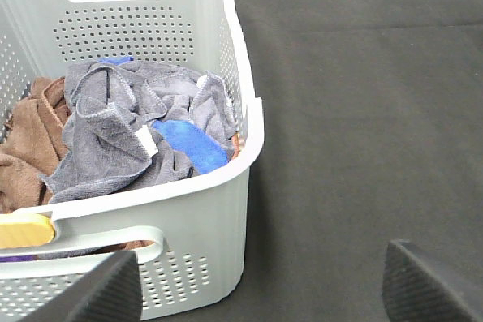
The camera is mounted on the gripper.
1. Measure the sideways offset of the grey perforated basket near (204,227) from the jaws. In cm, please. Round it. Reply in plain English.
The sideways correction needed to align the end effector with the grey perforated basket near (204,227) is 3 cm to the left.
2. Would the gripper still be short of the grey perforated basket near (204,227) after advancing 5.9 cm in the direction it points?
Yes
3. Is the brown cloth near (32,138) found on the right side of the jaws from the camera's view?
No
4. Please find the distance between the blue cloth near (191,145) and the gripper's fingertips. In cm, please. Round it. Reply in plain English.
The blue cloth near (191,145) is located 31 cm from the end effector's fingertips.
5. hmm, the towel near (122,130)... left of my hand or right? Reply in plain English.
For alignment with the towel near (122,130), the direction of travel is left.
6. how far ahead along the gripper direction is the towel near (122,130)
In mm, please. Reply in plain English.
Counting only the direction the gripper points, the towel near (122,130) is ahead of the jaw tips by 237 mm.
